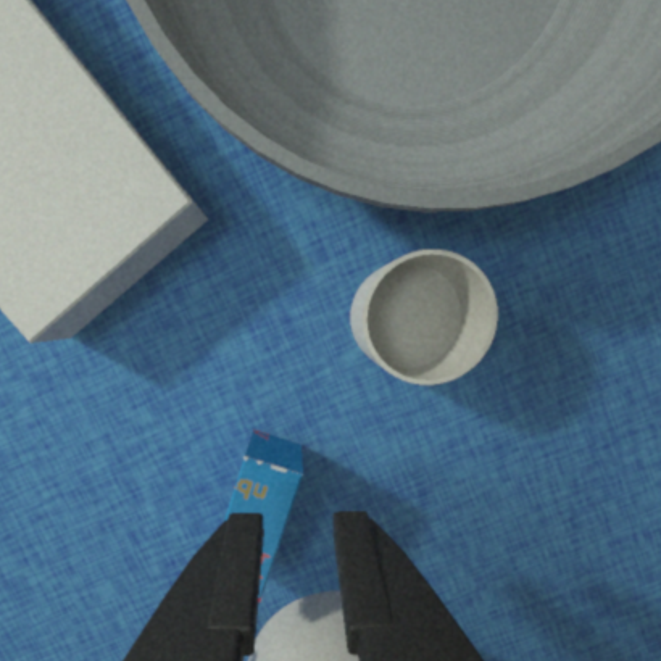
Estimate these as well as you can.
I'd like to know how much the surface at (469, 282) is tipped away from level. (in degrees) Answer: about 89°
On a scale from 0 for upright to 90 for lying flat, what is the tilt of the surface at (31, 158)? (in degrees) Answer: about 90°
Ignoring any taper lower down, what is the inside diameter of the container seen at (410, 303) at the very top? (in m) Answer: about 0.037 m
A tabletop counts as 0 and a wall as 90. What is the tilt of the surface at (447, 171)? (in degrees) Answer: about 42°
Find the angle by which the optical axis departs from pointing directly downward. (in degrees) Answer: about 5°
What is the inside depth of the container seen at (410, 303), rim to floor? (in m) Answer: about 0.025 m
